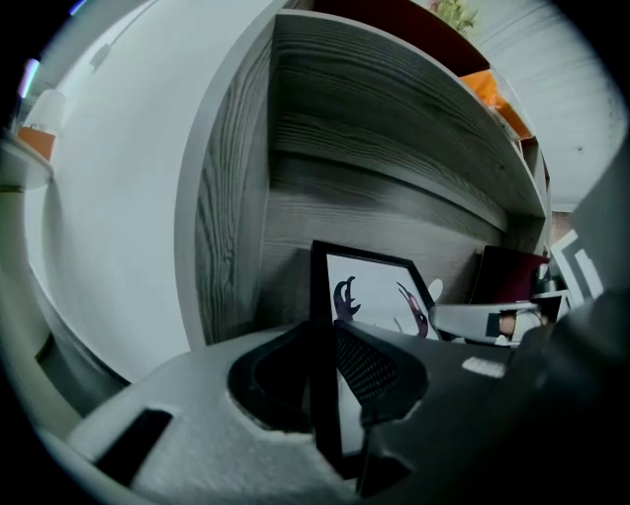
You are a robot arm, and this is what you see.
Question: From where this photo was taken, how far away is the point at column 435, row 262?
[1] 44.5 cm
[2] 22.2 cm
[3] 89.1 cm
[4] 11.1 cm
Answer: [2]

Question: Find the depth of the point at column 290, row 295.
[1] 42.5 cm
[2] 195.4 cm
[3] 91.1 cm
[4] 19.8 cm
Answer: [4]

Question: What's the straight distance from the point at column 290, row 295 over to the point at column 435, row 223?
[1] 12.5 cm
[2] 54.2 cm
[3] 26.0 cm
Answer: [3]

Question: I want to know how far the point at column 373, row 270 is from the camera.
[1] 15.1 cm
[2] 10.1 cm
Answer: [1]

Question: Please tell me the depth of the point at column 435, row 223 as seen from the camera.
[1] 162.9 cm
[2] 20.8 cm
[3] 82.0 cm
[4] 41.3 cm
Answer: [2]

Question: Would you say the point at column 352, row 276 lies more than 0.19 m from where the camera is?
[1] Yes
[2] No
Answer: [2]

